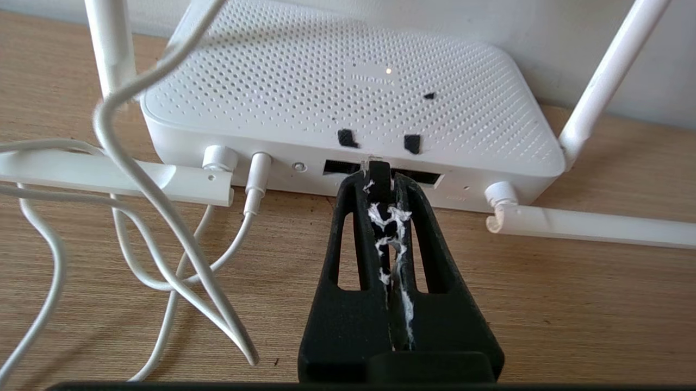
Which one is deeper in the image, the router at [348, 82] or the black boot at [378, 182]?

The router.

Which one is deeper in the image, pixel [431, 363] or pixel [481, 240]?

Pixel [481, 240].

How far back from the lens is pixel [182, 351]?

13.0 cm.

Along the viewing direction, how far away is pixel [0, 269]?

13.5 cm.

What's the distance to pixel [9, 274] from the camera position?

13.4 cm.

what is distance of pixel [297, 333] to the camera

14.1 cm.

